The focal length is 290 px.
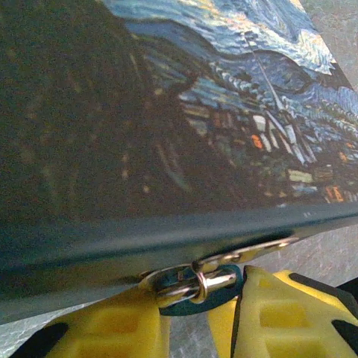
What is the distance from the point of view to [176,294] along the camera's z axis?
2.68 inches

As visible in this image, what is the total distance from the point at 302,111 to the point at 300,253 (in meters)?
0.250

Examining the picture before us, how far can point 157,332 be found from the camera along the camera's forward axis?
6.5 cm

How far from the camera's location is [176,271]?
0.232ft

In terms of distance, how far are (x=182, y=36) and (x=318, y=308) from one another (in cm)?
7.0

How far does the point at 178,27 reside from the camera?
6.7 centimetres

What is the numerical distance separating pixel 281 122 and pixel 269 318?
0.160ft

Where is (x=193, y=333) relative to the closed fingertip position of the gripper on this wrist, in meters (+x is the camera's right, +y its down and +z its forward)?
(0.004, 0.074, 0.113)

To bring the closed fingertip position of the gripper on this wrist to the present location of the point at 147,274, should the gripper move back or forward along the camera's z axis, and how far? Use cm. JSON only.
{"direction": "back", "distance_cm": 2.3}

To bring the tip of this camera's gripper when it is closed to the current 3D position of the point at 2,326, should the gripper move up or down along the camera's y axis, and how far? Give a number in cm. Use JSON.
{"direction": "down", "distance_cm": 3.0}

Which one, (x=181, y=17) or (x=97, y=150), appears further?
(x=181, y=17)

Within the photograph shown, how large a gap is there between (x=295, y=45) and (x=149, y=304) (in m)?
0.093

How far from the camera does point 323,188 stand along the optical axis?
0.070 metres

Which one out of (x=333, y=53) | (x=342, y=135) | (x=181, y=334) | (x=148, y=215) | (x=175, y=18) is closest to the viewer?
(x=148, y=215)

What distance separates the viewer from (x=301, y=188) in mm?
66

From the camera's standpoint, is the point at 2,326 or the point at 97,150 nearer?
the point at 97,150

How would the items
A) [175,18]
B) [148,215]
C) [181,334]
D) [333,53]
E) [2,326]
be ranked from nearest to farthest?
1. [148,215]
2. [175,18]
3. [2,326]
4. [181,334]
5. [333,53]

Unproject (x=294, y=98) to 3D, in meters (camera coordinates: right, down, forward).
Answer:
(0.033, -0.023, 0.082)

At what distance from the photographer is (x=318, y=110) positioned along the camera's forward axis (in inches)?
3.43

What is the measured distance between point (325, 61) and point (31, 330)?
0.174m

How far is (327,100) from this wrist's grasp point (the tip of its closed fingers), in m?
0.074

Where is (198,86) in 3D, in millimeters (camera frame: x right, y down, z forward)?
(4, -20, 63)

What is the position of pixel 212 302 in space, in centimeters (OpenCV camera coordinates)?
(0.9, 3.3, 7.8)

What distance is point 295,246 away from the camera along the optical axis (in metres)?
0.289

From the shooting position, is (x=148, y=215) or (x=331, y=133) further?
(x=331, y=133)

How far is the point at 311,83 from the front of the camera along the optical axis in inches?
3.63

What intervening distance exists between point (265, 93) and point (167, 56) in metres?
0.028
